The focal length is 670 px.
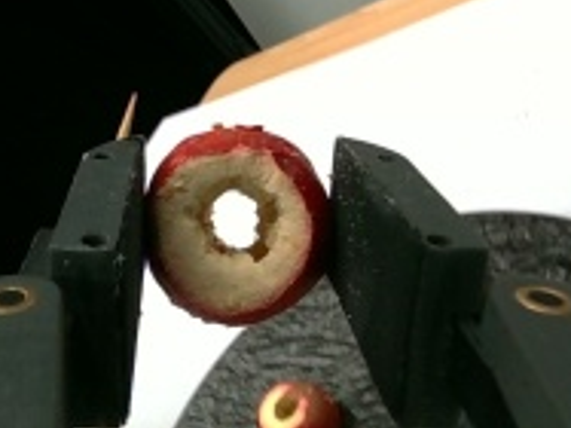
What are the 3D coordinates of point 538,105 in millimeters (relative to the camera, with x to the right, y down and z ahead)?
(111, -49, 312)

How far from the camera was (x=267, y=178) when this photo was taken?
0.105 m

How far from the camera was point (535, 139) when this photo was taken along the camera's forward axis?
0.299 m

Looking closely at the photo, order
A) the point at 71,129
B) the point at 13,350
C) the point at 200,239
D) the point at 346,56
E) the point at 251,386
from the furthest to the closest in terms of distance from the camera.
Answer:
the point at 71,129 > the point at 346,56 > the point at 251,386 > the point at 200,239 > the point at 13,350

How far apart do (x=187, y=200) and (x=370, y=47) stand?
0.392 meters

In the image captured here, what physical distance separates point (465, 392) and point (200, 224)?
0.047 m

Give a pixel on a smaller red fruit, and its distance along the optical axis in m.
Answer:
(297, 423), 0.238 m

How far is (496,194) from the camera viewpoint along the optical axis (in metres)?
0.291

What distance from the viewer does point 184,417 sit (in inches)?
11.24

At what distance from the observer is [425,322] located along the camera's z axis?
7.9cm

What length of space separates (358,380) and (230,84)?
0.441 metres

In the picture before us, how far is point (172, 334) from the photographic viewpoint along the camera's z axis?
0.385m

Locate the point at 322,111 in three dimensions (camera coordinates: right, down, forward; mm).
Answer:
(23, -70, 454)

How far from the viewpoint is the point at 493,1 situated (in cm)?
40.3

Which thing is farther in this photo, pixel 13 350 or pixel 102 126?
pixel 102 126

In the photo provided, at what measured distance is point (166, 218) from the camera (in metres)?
0.105

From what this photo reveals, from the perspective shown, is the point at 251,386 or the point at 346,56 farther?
the point at 346,56

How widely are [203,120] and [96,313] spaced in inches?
21.37
